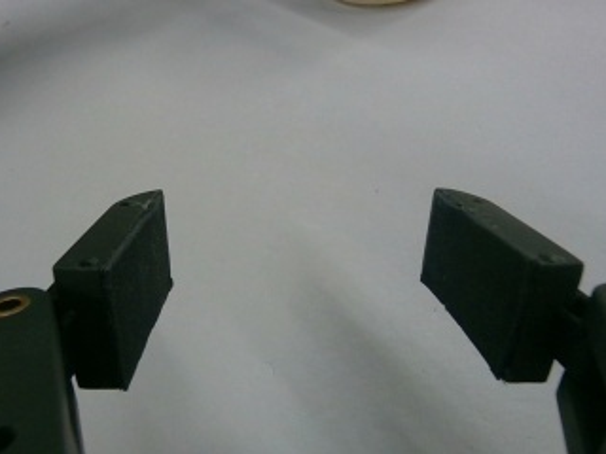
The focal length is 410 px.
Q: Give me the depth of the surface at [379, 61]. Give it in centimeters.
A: 24.0 centimeters from the camera.
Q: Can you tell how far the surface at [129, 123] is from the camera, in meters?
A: The camera is 0.238 meters from the surface at [129, 123].
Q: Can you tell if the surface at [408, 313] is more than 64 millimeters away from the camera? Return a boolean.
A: True
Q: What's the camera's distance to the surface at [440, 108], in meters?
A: I'd estimate 0.209 meters.
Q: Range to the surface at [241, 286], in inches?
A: Approximately 6.4 inches.
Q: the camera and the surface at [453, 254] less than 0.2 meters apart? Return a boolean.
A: True
